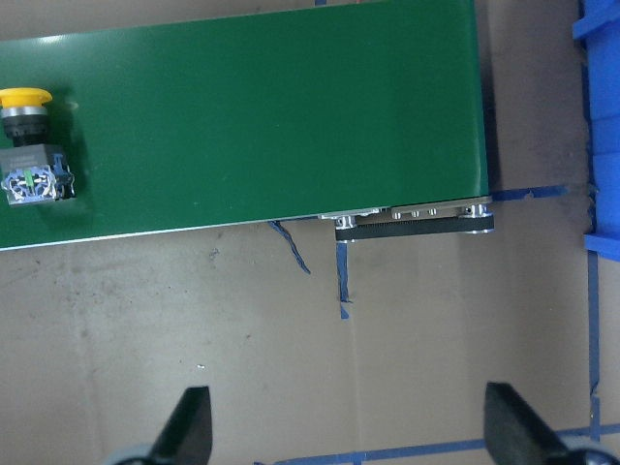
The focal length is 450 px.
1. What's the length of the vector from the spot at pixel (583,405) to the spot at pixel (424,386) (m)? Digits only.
0.160
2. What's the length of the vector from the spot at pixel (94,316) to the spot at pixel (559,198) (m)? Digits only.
0.445
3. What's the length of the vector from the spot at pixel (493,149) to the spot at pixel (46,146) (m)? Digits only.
0.366
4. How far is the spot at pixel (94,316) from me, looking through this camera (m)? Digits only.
0.417
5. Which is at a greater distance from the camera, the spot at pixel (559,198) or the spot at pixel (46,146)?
spot at pixel (559,198)
